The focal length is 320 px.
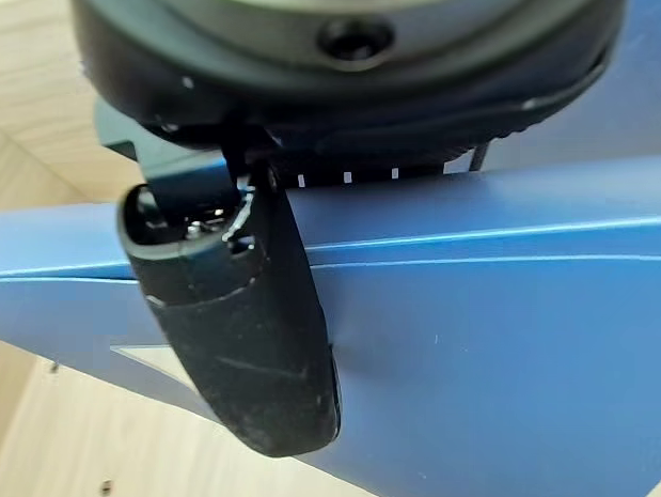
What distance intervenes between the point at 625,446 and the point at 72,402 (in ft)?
1.440

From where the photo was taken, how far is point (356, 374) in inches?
4.12

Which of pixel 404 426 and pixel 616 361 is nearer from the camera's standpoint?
pixel 616 361

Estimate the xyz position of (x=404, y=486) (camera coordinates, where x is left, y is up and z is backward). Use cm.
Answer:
(-3.8, -12.2, -16.1)

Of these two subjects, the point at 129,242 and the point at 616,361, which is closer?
the point at 129,242

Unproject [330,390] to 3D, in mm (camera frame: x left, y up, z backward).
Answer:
(0, -37, -82)

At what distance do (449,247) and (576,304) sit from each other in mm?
39

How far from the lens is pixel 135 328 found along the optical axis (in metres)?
0.113

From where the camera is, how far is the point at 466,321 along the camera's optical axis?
89mm

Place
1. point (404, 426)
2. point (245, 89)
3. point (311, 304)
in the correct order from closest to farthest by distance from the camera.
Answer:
point (245, 89)
point (311, 304)
point (404, 426)

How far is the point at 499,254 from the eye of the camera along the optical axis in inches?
3.06

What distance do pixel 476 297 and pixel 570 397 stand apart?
61 mm

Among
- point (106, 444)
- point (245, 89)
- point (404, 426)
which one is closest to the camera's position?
point (245, 89)

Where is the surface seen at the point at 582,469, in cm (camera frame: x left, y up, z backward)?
(-11.1, -9.8, -13.7)

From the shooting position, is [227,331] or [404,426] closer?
[227,331]

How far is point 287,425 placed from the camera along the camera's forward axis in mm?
82

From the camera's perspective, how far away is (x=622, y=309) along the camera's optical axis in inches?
3.26

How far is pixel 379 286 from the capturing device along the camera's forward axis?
8.1 centimetres

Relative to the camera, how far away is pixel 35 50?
266 millimetres

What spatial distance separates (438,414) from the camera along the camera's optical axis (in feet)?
0.392

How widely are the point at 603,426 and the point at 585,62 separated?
5.16 inches

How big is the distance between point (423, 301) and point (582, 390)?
6.9 cm

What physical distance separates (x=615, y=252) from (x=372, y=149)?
62 mm
